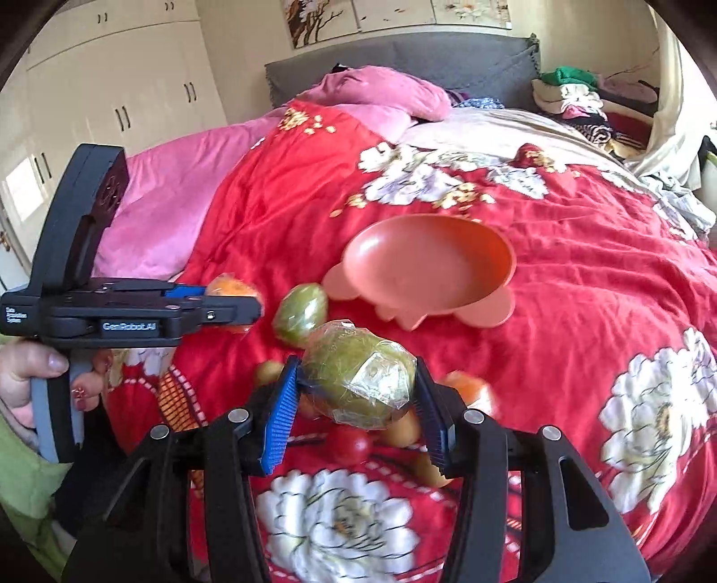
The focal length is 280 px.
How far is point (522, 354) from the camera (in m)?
0.160
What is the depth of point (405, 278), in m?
0.252
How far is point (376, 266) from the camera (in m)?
0.264
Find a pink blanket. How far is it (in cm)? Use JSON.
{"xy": [175, 179], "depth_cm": 37.3}
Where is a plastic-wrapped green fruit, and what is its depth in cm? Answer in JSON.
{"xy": [302, 310], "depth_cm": 20.8}
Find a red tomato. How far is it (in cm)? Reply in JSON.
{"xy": [349, 444], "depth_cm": 14.5}
